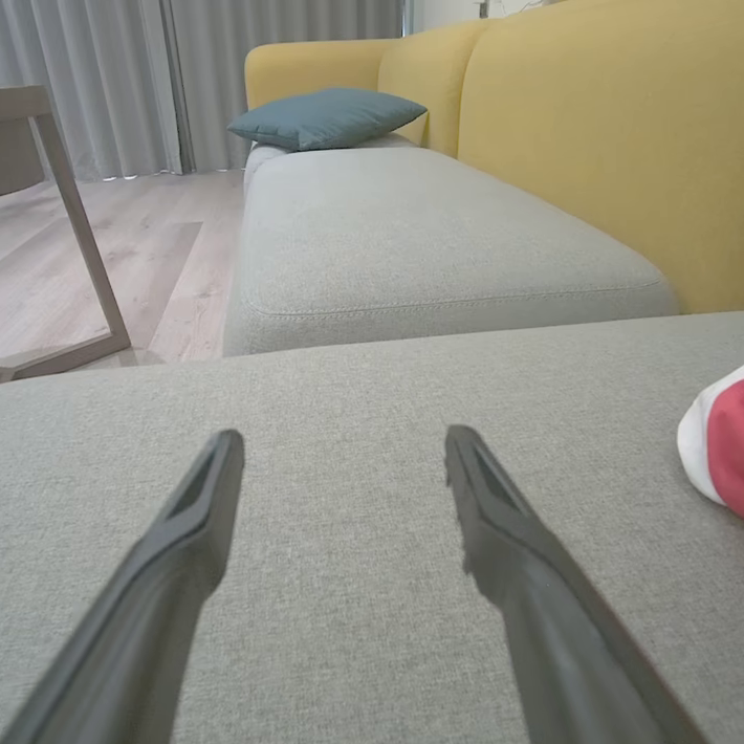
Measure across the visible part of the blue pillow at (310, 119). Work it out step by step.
Real size ≈ 65.3 cm
Opposite edges: (228, 126), (425, 111)
Apparent size = √((425 − 228)² + (126 − 111)²) = 198 px
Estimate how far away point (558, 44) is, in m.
0.937
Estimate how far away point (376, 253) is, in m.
0.650
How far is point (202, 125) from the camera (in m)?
3.304
